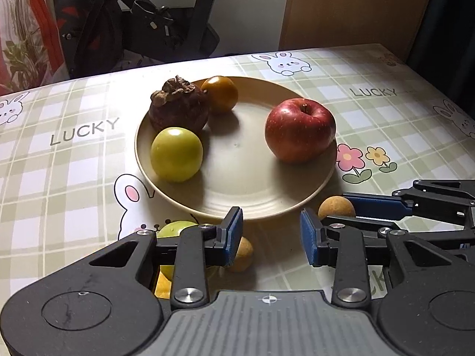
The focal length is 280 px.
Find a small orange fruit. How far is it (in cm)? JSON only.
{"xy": [220, 93], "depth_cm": 28.7}
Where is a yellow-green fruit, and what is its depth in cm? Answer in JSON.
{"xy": [176, 154], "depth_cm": 21.5}
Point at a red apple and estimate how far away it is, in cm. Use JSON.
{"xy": [300, 130], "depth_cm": 23.1}
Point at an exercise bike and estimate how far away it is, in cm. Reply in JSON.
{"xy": [135, 10], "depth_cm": 67.7}
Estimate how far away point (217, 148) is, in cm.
27.4
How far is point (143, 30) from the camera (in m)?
0.929
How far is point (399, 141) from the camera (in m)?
0.328
